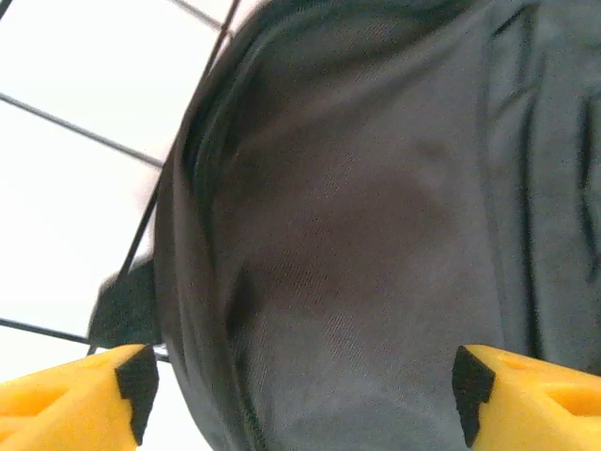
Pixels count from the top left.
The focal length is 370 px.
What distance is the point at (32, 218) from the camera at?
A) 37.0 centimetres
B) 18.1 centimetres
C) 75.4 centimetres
B) 18.1 centimetres
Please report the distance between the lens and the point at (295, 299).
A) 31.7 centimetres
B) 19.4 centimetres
B) 19.4 centimetres
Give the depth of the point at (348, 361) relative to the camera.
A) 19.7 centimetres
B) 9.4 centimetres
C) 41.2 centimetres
A) 19.7 centimetres
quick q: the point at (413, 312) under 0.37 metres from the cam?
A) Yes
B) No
A) Yes
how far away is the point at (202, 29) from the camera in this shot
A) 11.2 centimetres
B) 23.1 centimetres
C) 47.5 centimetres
B) 23.1 centimetres
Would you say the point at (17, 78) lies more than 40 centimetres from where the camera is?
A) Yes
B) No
B) No
